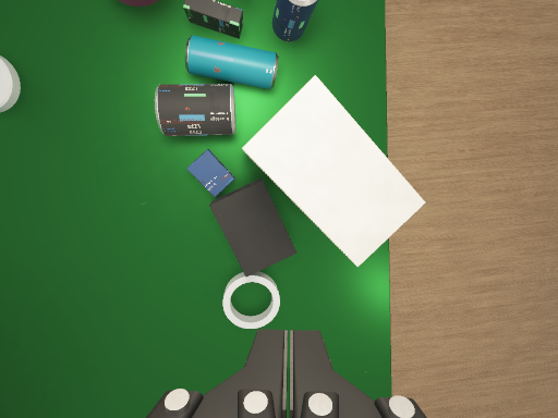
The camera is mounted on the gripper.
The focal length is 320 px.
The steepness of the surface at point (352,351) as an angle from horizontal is 0°.
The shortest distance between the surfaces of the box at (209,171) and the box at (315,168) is 4.0 cm.
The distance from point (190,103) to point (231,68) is 8.3 cm.
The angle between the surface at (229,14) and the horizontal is 0°.
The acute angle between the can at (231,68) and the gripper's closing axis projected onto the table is 9°.
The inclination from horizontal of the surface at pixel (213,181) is 0°.
